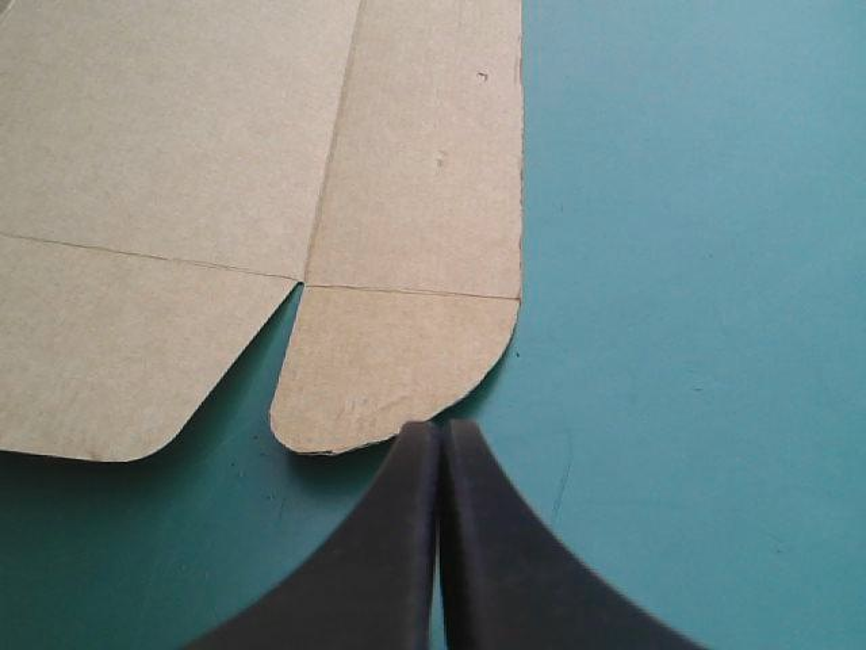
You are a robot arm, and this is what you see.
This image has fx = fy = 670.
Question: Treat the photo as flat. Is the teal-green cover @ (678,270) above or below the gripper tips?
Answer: above

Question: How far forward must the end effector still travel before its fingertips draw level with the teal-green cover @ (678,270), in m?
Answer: 0.170

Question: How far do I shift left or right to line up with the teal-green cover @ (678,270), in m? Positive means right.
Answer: 0.104

